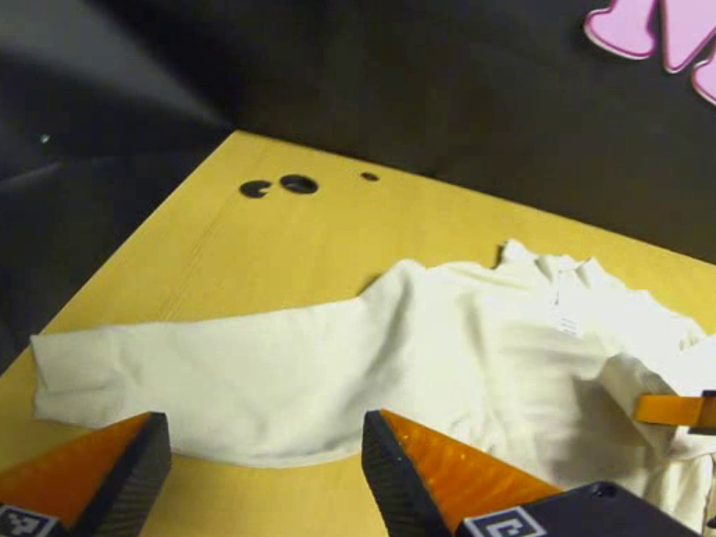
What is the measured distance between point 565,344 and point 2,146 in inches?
31.73

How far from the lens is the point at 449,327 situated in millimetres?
423

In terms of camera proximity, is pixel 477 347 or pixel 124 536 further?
pixel 477 347

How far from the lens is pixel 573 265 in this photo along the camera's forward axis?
612mm

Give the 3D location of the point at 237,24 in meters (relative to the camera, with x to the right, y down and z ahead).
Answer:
(-0.154, -0.384, 0.514)

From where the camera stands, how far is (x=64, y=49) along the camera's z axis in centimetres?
45.9

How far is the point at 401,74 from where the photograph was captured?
569 mm

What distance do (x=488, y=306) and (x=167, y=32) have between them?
1.987 ft

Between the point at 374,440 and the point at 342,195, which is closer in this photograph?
the point at 374,440

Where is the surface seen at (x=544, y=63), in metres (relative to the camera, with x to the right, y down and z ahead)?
(0.273, -0.303, 0.515)

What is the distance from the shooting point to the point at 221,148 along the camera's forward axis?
2.187 feet

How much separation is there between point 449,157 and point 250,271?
1.335 ft

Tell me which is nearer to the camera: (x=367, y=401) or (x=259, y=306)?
(x=367, y=401)

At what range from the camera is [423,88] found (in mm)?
582

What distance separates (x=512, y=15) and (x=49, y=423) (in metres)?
0.686

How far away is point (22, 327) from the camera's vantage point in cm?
59.9

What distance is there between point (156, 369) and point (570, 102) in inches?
25.20

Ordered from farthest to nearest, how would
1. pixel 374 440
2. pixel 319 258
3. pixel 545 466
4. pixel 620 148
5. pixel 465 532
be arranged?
pixel 620 148 > pixel 319 258 > pixel 545 466 > pixel 374 440 > pixel 465 532

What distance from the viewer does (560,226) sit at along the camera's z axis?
71.8cm

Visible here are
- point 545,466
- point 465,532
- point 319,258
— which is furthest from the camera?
point 319,258

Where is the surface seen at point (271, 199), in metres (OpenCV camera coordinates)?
(-0.113, -0.104, 0.576)

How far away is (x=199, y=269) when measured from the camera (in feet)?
1.425

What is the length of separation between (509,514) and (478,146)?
2.146 feet
